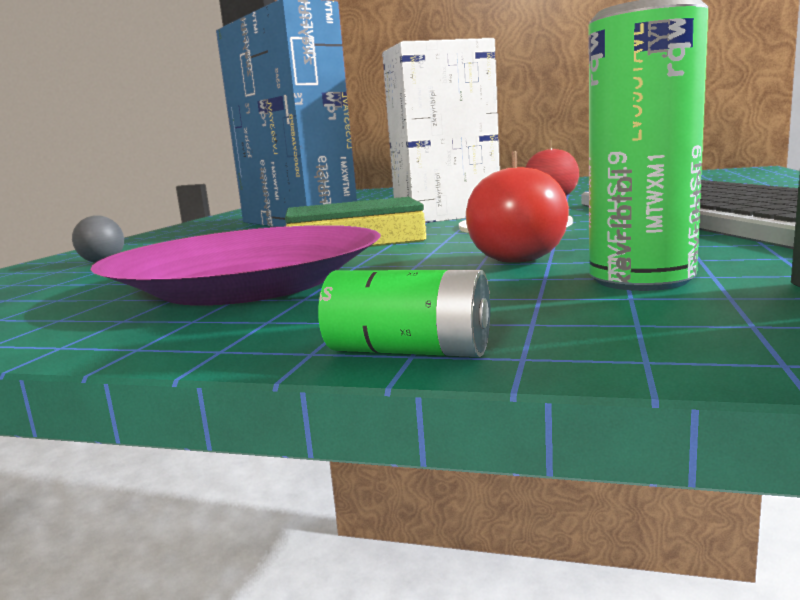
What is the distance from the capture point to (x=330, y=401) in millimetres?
222

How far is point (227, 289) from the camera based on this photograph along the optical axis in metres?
0.334

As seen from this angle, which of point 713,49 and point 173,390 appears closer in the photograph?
point 173,390

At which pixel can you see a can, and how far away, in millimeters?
(646, 142), 291 millimeters

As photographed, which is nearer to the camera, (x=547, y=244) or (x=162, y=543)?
(x=547, y=244)

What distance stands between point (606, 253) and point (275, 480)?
138.3 centimetres

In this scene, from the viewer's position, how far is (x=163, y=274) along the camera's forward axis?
414 mm

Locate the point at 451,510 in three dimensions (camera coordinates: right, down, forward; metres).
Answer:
(0.100, 0.409, 1.220)

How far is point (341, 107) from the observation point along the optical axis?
24.33 inches

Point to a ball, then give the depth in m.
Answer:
[97,238], 0.510 m

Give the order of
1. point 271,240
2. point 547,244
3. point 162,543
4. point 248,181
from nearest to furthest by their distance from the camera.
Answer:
point 547,244 < point 271,240 < point 248,181 < point 162,543

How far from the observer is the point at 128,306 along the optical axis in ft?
1.206

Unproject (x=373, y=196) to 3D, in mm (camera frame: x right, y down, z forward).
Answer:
(-40, -156, 943)

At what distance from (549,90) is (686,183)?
73.3 centimetres

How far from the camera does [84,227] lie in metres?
0.511

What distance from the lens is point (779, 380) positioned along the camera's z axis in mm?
198

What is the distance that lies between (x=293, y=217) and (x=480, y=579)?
90.9 centimetres

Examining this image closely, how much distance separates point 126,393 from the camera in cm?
24.7

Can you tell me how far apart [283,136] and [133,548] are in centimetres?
108.2
